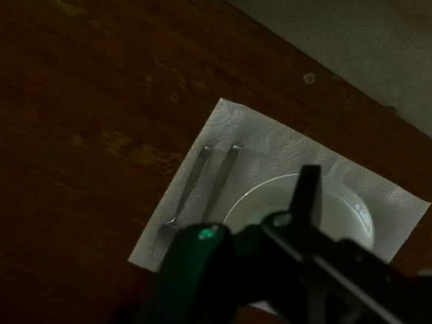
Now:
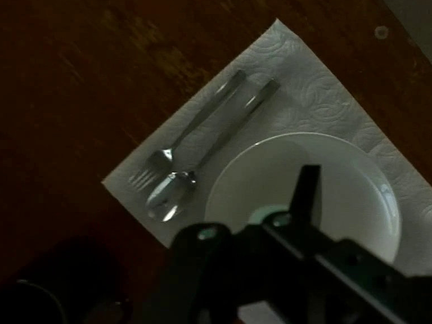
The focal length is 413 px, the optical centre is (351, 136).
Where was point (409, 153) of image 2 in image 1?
[361, 160]
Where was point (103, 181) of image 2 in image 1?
[129, 259]
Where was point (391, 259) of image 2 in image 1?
[371, 241]
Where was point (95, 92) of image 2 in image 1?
[93, 198]
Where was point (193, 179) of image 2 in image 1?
hidden
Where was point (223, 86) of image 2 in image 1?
[195, 160]
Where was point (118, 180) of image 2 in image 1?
[141, 254]
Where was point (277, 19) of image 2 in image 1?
[221, 98]
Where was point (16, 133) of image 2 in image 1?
[41, 248]
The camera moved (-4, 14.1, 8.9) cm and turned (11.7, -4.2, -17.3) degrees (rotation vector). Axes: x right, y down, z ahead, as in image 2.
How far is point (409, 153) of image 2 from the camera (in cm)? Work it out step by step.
In image 1: (361, 160)
Lens distortion: small
Corrected for the turn = (361, 160) rotated by (-11.7, 4.2, 17.3) degrees = (371, 252)
Shift in y = 252 - 153 = 99 px
Pixels from centre = 252 - 136 = 116 px
Depth = (focal length * move down - pixels from centre * move ahead) / shift = (413 * 14.1 - 116 * 8.9) / 99 = (5823.3 - 1032.4) / 99 = 4790.9 / 99 = 48.4 cm
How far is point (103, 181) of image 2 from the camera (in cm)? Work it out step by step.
In image 1: (129, 259)
Lens distortion: small
Corrected for the turn = (129, 259) rotated by (-11.7, 4.2, 17.3) degrees = (114, 277)
Shift in y = 277 - 181 = 96 px
Pixels from centre = 277 - 136 = 141 px
Depth = (focal length * move down - pixels from centre * move ahead) / shift = (413 * 14.1 - 141 * 8.9) / 96 = (5823.3 - 1254.9) / 96 = 4568.4 / 96 = 47.6 cm
